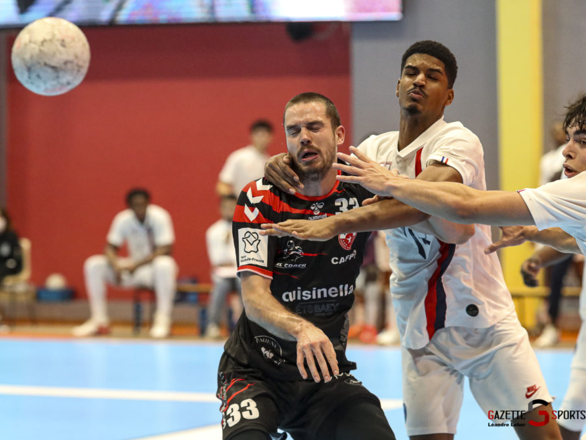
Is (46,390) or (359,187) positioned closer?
(359,187)

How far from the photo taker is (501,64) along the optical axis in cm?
2142

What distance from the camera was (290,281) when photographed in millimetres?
7016

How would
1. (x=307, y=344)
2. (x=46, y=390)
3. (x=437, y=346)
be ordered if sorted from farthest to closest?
(x=46, y=390) > (x=437, y=346) > (x=307, y=344)

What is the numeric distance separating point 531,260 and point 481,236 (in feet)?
3.12

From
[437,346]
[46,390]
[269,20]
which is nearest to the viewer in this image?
[437,346]

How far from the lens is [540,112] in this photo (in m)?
21.4

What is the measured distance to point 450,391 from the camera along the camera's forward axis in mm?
7351

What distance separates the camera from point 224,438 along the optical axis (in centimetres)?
640

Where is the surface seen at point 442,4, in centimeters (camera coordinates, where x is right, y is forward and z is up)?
(208, 2212, 301)

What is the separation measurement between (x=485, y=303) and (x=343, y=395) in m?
0.86

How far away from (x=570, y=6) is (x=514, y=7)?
876 millimetres

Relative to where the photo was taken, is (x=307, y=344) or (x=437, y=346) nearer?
(x=307, y=344)

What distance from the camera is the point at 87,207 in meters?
27.0

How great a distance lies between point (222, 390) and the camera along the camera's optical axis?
693 centimetres

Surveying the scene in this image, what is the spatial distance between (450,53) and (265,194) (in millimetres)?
1076

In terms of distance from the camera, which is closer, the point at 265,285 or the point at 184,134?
the point at 265,285

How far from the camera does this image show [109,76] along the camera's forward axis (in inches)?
1052

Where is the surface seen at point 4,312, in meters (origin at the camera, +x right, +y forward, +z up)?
(-4.70, 25.79, -1.50)

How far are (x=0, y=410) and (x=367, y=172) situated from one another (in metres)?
6.97

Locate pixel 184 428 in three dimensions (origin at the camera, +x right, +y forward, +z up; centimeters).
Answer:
(-76, 1114, -147)

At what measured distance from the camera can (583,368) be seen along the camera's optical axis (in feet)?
29.4

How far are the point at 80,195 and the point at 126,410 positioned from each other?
15019 mm
